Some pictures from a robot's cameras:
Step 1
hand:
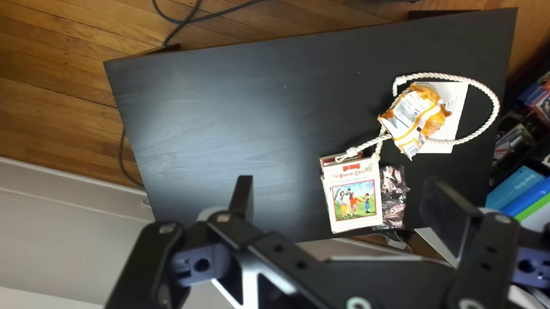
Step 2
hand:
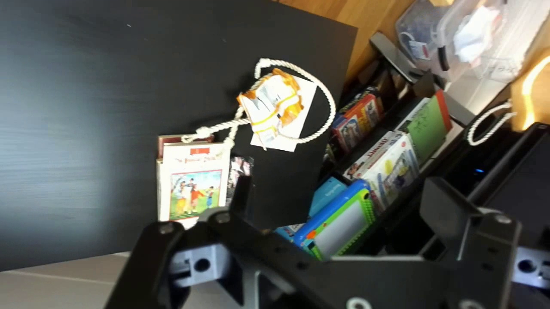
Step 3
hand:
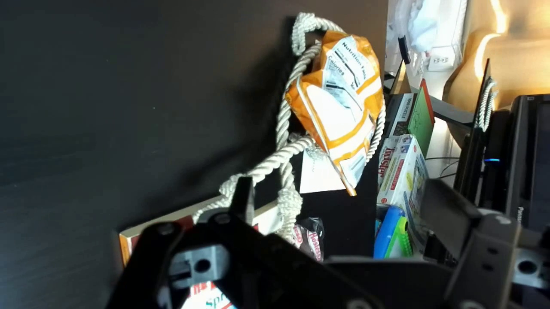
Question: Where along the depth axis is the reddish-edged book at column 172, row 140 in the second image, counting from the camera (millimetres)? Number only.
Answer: 625

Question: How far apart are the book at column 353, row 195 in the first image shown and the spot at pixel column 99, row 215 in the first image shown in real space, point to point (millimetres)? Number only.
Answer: 1044

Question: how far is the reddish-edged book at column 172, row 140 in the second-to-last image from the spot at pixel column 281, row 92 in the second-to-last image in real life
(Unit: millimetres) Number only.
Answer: 239

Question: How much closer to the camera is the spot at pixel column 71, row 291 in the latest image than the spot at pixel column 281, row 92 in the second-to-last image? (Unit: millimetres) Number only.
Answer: 458

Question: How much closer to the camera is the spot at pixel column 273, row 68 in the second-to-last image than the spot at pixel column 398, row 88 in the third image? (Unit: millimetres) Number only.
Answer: 421

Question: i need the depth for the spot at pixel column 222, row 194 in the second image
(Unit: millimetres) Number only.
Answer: 682

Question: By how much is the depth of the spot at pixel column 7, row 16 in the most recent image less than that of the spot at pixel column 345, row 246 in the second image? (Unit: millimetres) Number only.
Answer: 986

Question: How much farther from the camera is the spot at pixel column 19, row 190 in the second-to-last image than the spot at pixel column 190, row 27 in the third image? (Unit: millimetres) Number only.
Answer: 290

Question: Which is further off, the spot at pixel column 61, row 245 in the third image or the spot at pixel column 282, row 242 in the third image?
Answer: spot at pixel column 61, row 245 in the third image

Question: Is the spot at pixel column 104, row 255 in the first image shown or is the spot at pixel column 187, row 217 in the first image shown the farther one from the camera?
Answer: spot at pixel column 104, row 255 in the first image shown

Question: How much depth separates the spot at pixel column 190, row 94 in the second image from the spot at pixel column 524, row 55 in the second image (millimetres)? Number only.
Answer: 852

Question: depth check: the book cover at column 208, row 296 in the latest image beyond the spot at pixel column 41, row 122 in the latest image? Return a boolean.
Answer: True

